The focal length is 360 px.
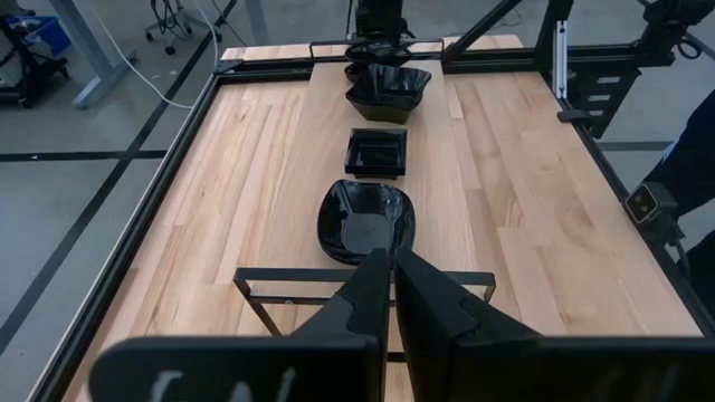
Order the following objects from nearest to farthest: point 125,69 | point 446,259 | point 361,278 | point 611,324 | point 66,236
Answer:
point 361,278, point 446,259, point 611,324, point 66,236, point 125,69

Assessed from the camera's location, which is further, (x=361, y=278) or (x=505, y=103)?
(x=505, y=103)

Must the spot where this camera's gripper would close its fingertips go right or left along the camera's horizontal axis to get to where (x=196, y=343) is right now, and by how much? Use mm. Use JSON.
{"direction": "left", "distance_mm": 26}

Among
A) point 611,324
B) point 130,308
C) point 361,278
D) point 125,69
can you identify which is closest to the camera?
point 361,278

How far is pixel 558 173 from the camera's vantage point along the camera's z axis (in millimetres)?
588

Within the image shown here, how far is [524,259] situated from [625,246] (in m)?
0.14

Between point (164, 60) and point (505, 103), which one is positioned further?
point (164, 60)

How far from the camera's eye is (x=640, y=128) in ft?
6.36

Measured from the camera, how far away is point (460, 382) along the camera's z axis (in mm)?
57

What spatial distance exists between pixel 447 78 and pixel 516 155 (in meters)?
0.28

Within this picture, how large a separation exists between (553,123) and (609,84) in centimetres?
27.1

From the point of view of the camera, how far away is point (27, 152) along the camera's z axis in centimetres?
212.0

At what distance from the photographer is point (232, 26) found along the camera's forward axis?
3.04 meters

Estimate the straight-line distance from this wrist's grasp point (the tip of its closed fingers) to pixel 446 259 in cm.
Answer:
21.6

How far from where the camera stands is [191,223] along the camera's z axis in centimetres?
55.5

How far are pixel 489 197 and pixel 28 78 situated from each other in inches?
125.00

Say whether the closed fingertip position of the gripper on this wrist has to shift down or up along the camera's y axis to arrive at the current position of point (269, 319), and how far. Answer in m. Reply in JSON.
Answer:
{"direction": "down", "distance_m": 0.096}

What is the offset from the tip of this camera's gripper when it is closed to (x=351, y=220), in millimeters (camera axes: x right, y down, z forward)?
(-18, -5, 211)

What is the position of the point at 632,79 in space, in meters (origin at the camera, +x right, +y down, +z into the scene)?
(0.613, -0.281, 0.805)

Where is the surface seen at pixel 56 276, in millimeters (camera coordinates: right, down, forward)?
(-1298, 307, 1528)

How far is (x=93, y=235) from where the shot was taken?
1672mm

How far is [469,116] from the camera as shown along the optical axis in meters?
0.70

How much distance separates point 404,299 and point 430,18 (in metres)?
3.37

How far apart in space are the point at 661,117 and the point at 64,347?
265.0 cm

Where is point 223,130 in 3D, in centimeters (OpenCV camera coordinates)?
(-27.1, -14.8, 71.5)

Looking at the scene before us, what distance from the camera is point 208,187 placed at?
60.9 cm

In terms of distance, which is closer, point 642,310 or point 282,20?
point 642,310
